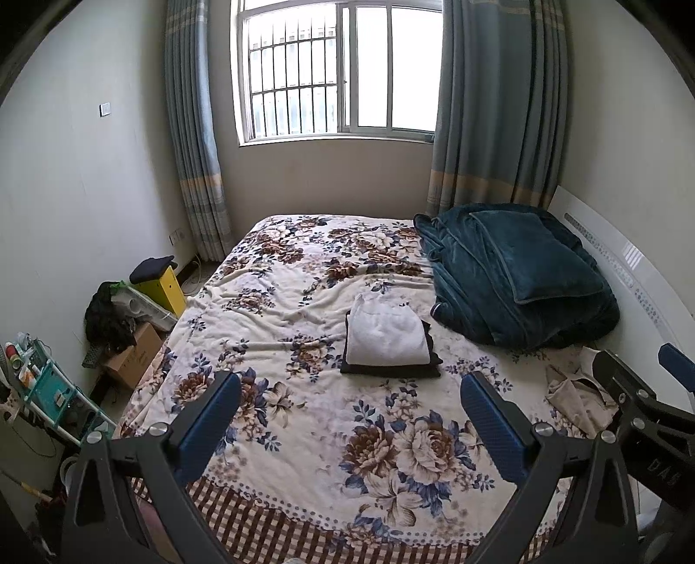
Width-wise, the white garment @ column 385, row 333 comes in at 233 millimetres.
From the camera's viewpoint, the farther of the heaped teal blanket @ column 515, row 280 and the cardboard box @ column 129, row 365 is the cardboard box.
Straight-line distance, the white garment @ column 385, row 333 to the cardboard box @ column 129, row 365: 1347 millimetres.
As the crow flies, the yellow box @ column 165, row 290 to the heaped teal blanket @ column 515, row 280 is 1798 millimetres.
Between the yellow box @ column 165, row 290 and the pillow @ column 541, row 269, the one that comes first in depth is the pillow.
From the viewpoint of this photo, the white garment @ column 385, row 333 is 774 millimetres away.
